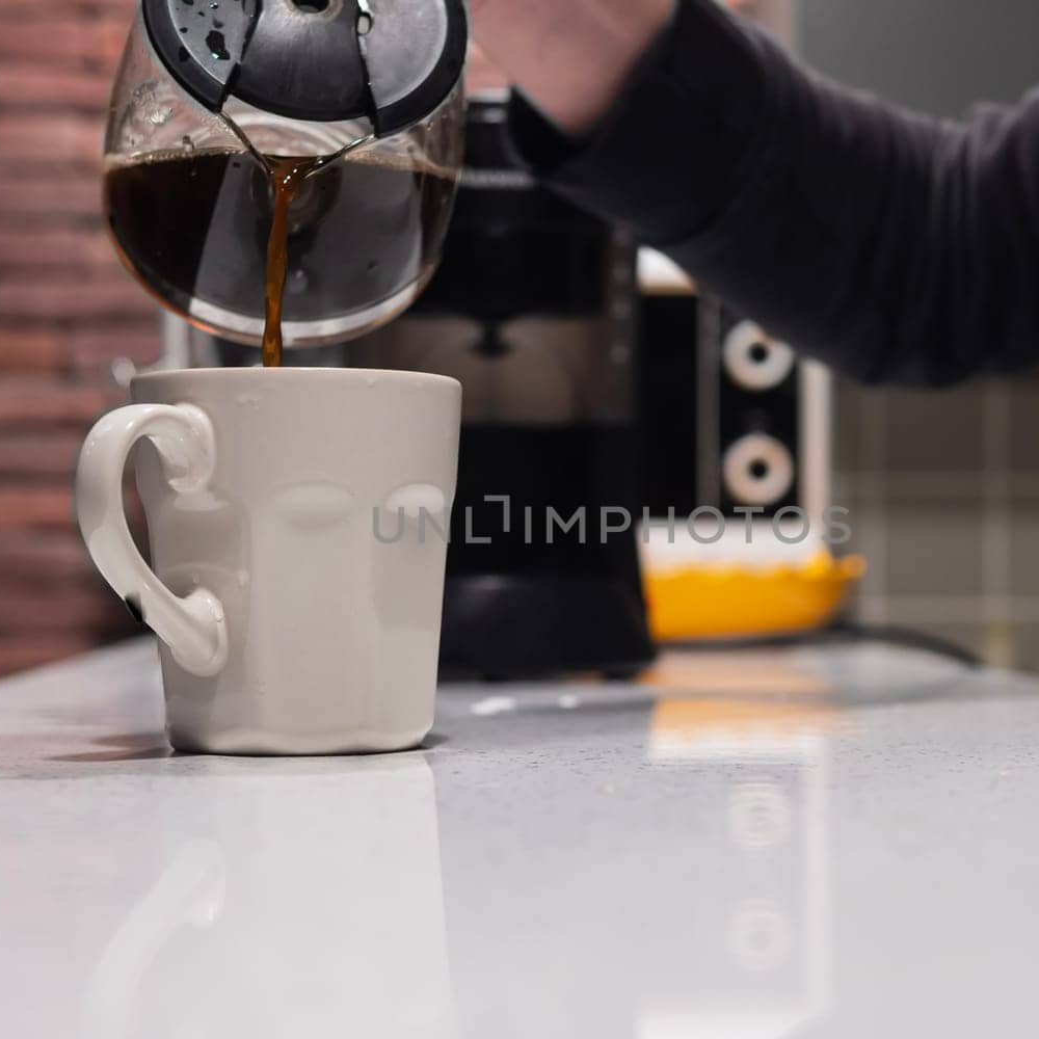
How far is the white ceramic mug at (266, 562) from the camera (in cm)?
44.0
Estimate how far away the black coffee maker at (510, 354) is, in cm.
81.4
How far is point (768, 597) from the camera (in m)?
1.06
